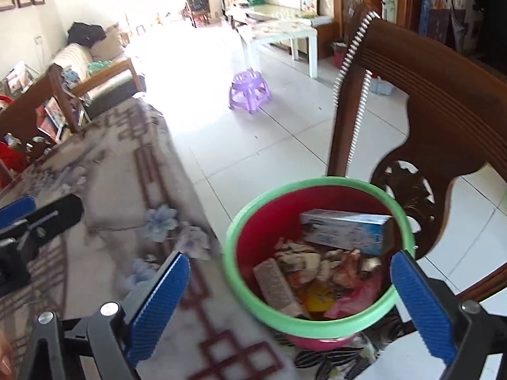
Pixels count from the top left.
### Hey, how wide's the toothpaste box at column 369, row 233?
5.6 cm

### How far apart, point to point, are the toothpaste box at column 369, row 233 and the pink wrapper at column 364, row 296?
9.2 cm

